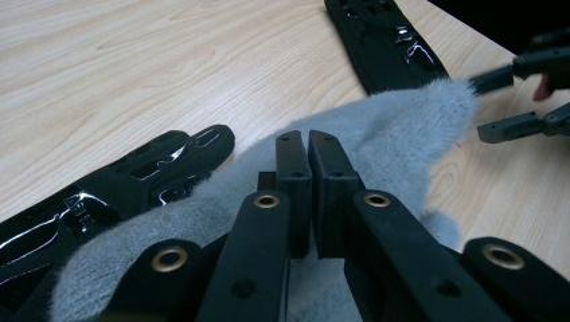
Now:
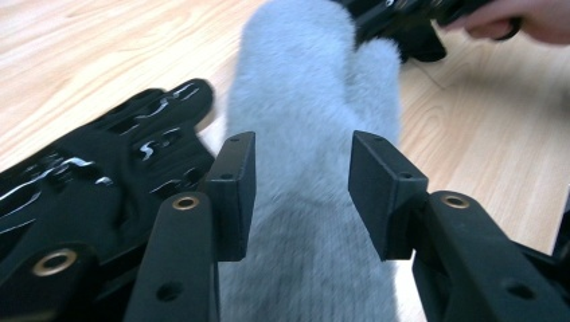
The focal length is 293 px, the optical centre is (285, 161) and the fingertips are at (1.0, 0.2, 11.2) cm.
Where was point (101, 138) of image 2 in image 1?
[122, 182]
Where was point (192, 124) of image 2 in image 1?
[210, 171]
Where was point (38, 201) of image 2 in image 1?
[54, 244]
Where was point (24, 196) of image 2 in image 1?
[41, 238]
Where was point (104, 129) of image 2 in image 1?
[125, 172]
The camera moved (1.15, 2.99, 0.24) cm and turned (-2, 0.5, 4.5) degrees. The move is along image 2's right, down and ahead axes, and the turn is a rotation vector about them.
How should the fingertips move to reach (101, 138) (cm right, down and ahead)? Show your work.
Match in image 1: (122, 182)
Lens distortion: small
With the camera's turn undone = (122, 182) rotated by (2, -0.5, -4.5) degrees = (121, 185)
Parallax in y = 185 − 138 = 47 px
Pixels from centre = 185 − 161 = 24 px
Depth = (focal length × move down − pixels from centre × move ahead) / parallax = (293 × 2.99 − 24 × 0.24) / 47 = (876.07 − 5.76) / 47 = 870.31 / 47 = 18.5 cm
Right of the camera = (x − centre x) × depth / focal length = (101 − 285) × 18.5 / 293 = -11.6 cm
Down from the camera = (y − centre y) × depth / focal length = (138 − 161) × 18.5 / 293 = -1.5 cm
Offset = (right, down, depth) − fingertips = (-11.6, -1.5, 18.5) − (1.0, 0.2, 11.2) = (-12.6, -1.7, 7.3) cm
Would closing now pinch that exact spot? no
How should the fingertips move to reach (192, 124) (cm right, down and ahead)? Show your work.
Match in image 1: (210, 171)
Lens distortion: small
With the camera's turn undone = (210, 171) rotated by (2, -0.5, -4.5) degrees = (208, 167)
Parallax in y = 167 − 124 = 43 px
Pixels from centre = 167 − 161 = 6 px
Depth = (focal length × move down − pixels from centre × move ahead) / parallax = (293 × 2.99 − 6 × 0.24) / 43 = (876.07 − 1.44) / 43 = 874.63 / 43 = 20.3 cm
Right of the camera = (x − centre x) × depth / focal length = (192 − 285) × 20.3 / 293 = -6.4 cm
Down from the camera = (y − centre y) × depth / focal length = (124 − 161) × 20.3 / 293 = -2.6 cm
Offset = (right, down, depth) − fingertips = (-6.4, -2.6, 20.3) − (1.0, 0.2, 11.2) = (-7.4, -2.8, 9.1) cm
Would closing now pinch that exact spot? no
